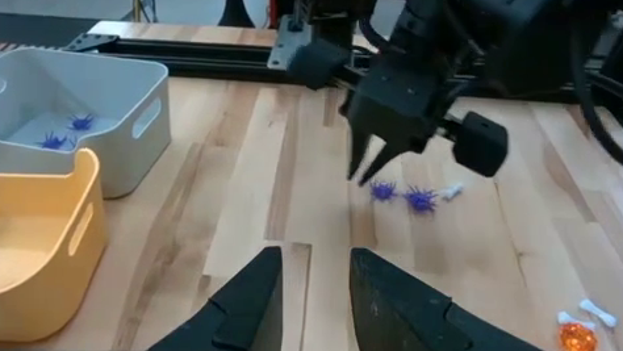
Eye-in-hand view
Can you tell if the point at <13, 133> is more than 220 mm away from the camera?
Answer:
yep
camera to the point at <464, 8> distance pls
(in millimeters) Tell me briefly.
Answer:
It's about 275 mm away.
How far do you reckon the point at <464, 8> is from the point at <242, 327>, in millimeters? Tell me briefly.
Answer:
Straight line: 268 mm.
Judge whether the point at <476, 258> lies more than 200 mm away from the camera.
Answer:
yep
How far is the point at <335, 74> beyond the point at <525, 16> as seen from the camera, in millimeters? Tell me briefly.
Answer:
Around 124 mm deeper.
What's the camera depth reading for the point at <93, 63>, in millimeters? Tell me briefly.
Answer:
It's about 457 mm away.
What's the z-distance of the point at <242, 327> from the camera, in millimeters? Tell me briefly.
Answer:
Roughly 63 mm.
